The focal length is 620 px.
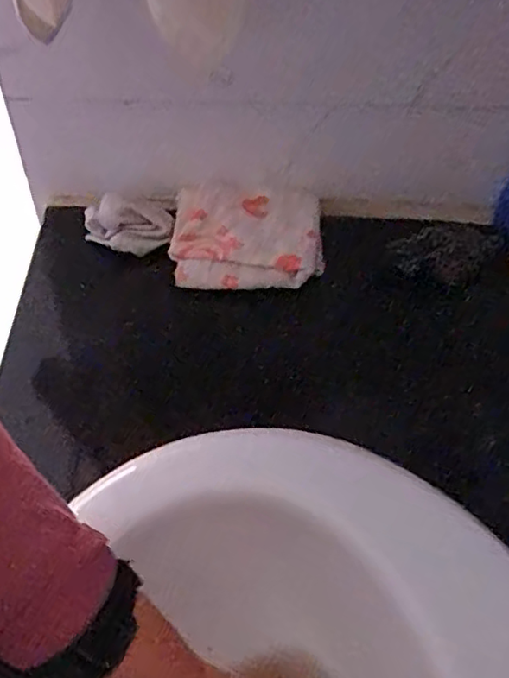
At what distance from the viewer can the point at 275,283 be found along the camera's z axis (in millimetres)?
632

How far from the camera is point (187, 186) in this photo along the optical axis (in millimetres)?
681

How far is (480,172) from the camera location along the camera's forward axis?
2.126 ft

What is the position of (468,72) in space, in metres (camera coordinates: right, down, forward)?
(0.160, -0.202, 0.505)

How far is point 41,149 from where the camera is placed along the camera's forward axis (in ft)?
2.124

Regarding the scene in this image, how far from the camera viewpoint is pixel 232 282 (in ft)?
2.054

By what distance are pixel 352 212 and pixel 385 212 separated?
0.036 meters

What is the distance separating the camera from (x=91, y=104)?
24.38 inches

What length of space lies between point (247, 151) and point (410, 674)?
50.2cm

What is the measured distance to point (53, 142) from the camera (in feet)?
2.112

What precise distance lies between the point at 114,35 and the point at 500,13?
32.1cm

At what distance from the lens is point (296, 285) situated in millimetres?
629

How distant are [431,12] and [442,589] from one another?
0.400 m

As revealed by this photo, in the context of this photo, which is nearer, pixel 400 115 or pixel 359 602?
pixel 359 602

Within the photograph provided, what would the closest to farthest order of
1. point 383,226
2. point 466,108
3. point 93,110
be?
point 466,108 < point 93,110 < point 383,226

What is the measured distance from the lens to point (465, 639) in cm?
43.9

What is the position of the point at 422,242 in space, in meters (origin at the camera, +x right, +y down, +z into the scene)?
(0.173, -0.101, 0.683)

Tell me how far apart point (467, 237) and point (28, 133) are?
18.42 inches

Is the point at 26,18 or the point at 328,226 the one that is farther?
the point at 328,226

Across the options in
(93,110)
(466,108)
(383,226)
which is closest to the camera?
(466,108)

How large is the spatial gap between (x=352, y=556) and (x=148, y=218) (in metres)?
0.391

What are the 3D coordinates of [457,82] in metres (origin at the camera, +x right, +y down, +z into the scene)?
(0.157, -0.201, 0.522)
